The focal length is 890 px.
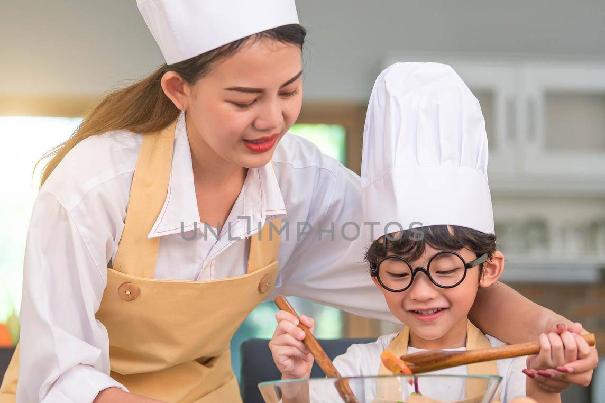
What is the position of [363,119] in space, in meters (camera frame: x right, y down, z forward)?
(0.31, -0.42, 4.53)

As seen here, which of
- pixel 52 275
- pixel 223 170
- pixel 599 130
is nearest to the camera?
pixel 52 275

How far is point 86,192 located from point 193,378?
38 centimetres

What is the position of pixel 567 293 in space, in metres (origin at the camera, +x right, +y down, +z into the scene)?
(1.40, 0.49, 4.66)

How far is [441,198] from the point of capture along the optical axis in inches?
46.5

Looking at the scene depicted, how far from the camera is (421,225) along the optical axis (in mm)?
1173

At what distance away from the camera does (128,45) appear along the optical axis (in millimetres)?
4666

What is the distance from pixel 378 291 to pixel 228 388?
0.31 metres

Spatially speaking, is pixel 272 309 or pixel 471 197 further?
pixel 272 309

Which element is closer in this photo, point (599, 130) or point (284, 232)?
point (284, 232)

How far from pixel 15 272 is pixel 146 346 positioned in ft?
11.4

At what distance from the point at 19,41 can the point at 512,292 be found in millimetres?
3868

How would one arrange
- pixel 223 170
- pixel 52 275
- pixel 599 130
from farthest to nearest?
pixel 599 130
pixel 223 170
pixel 52 275

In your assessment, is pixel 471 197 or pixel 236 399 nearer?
pixel 471 197

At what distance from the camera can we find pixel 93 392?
1019 mm

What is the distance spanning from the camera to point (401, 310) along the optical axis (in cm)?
127

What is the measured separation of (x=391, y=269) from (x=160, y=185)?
13.9 inches

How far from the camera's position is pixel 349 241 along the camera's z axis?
1.52m

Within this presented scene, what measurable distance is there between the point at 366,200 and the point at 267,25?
28cm

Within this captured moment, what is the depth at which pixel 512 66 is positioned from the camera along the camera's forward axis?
4.36 metres

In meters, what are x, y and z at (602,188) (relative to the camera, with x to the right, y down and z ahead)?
(1.48, -0.07, 4.38)

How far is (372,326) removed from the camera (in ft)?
15.0

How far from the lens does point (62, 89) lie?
4.60 m
